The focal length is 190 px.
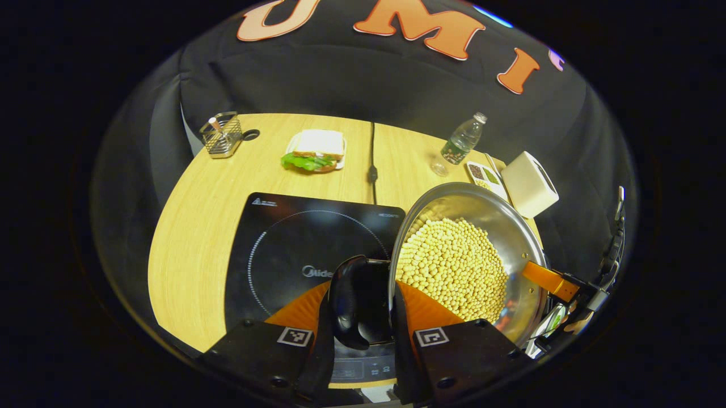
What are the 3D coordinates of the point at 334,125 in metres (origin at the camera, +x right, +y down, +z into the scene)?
(-0.088, -0.286, 0.523)

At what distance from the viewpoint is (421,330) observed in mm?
69

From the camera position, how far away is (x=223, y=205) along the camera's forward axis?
28.5 centimetres

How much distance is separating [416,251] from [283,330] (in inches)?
6.63

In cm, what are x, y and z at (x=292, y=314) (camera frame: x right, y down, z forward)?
(-4.3, 7.6, 8.6)

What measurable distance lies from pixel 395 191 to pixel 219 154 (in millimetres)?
456

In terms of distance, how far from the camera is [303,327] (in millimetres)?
73

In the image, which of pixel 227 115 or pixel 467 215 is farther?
pixel 227 115

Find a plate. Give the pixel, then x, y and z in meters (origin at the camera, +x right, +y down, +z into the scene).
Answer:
(341, 162), at (-0.049, -0.109, 0.403)

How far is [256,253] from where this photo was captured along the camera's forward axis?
0.214 m

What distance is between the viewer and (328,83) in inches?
18.22

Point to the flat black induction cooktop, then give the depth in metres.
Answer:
(295, 249), 0.233 metres

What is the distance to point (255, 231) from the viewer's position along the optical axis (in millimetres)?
232

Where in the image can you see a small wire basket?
[221, 135]

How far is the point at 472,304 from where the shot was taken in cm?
16.9

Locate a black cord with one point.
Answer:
[372,158]

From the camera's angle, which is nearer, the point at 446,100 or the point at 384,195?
the point at 384,195

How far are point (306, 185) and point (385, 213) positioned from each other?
6.94 inches

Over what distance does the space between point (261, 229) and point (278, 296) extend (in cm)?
11.2

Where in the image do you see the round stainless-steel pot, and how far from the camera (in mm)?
[471,255], 215 mm

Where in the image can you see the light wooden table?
(193, 215)

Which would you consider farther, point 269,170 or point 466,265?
point 269,170

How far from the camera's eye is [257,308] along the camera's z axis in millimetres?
169
